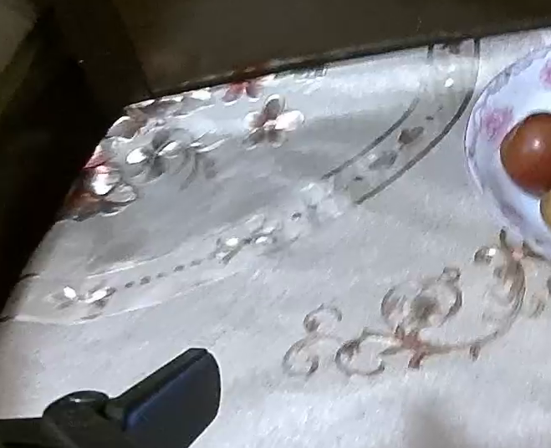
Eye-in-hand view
Q1. Where along the depth axis is the spot at pixel (223, 65), counting from the camera (m)? Just the number.
A1. 0.429

Q2. what depth is the spot at pixel (358, 119) at
Report lengths in m. Just the number.
A2. 0.381

Q3. I want the one farther from the camera, the spot at pixel (336, 68) or the spot at pixel (313, 357).
A3. spot at pixel (336, 68)

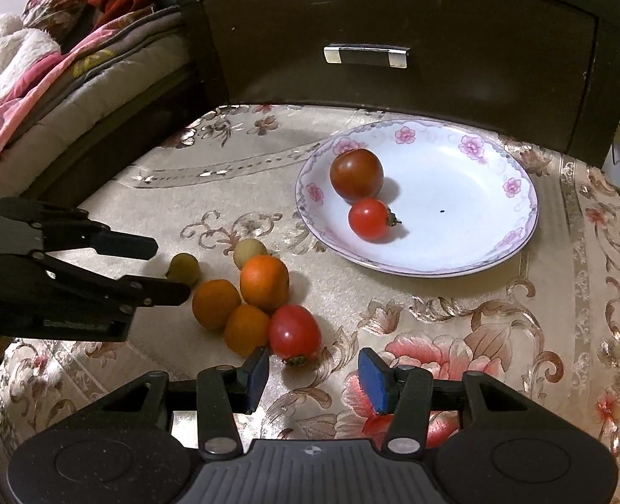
Q4. Where along the depth axis is the spot at pixel (113, 151), counting from the camera (m)? Just the number.
A4. 0.347

Q5. what depth is the spot at pixel (530, 135) at
Report lengths in m. Just the number.
A5. 0.244

Q6. I want the one farther from the camera, the spot at pixel (295, 99) or the spot at pixel (485, 292).
A6. spot at pixel (295, 99)

